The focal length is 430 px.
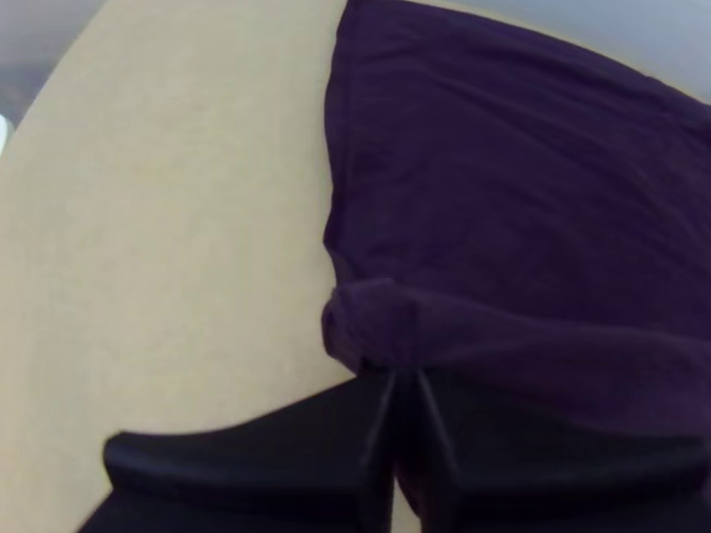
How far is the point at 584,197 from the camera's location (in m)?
0.28

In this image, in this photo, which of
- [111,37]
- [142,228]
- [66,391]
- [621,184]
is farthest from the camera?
[111,37]

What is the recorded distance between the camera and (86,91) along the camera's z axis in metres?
0.29

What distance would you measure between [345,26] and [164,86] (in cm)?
15.7

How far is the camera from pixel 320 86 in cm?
30.3

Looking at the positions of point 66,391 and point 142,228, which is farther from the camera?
point 142,228

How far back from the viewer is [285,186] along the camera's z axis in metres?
0.27

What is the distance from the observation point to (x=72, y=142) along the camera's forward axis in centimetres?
27.6

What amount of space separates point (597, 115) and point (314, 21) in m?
0.26

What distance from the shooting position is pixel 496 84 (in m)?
0.31

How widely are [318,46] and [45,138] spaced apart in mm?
243

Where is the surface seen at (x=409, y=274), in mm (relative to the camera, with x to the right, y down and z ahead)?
(30, 5, 242)

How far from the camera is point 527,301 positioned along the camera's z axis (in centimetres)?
24.1

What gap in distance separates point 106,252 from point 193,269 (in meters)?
0.07

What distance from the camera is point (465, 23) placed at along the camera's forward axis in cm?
33.2

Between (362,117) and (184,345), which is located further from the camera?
(362,117)

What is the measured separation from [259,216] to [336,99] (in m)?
0.10

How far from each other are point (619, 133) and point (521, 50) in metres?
0.11

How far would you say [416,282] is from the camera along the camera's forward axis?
24.0cm

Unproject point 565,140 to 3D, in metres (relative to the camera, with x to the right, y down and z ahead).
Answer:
(0.161, -0.099, 0.295)

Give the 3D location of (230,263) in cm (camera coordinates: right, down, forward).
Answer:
(-7.5, -0.2, 25.0)

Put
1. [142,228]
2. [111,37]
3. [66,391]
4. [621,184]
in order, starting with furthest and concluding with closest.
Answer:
[111,37] → [621,184] → [142,228] → [66,391]
